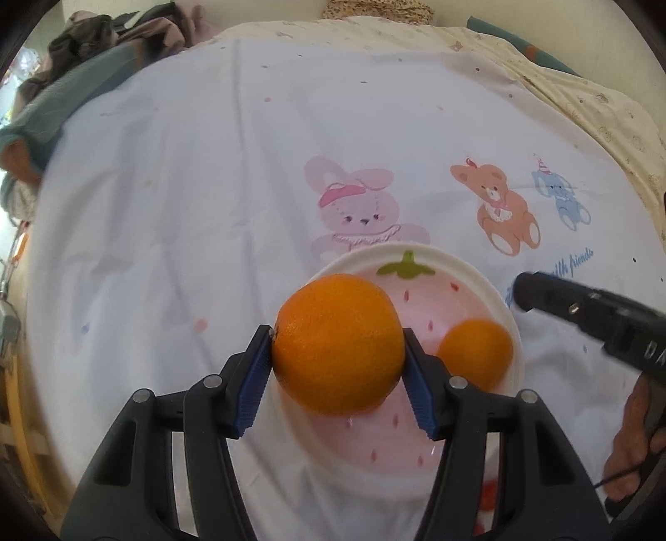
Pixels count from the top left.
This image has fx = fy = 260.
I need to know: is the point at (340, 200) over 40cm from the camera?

no

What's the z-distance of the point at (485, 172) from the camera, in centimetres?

27.5cm

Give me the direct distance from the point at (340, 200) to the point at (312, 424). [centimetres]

19.6cm

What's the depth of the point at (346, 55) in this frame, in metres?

0.431m

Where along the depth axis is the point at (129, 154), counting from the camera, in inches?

8.7in

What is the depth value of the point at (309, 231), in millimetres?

225mm

